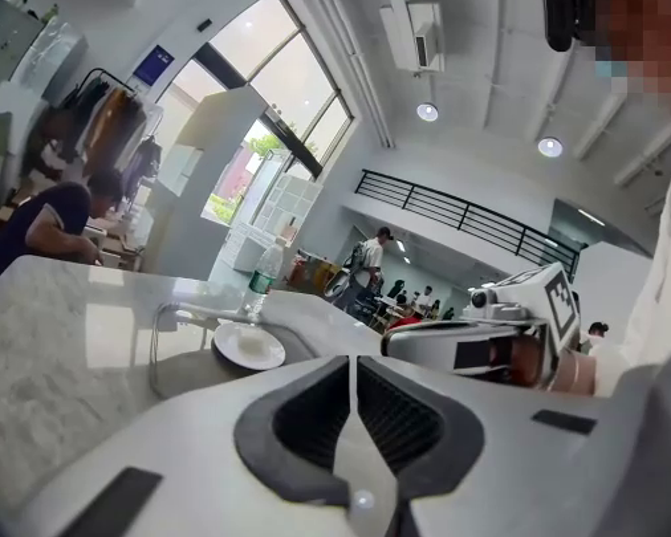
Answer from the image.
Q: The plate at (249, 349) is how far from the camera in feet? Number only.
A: 1.3
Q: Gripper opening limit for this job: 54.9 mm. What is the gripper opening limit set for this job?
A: 54.9 mm
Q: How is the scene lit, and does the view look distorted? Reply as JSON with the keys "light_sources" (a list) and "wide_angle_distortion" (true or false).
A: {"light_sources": ["daylight through windows", "ceiling lights"], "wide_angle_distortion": true}
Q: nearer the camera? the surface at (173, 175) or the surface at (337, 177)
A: surface at (173, 175)
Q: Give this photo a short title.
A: Gripper view of a busy indoor workspace
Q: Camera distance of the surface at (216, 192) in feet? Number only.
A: 11.4
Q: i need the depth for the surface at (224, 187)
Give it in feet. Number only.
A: 11.7
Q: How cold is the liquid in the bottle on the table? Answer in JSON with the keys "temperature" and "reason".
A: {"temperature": null, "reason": "A photo can't show how cold the bottle's contents are, so I can't tell."}
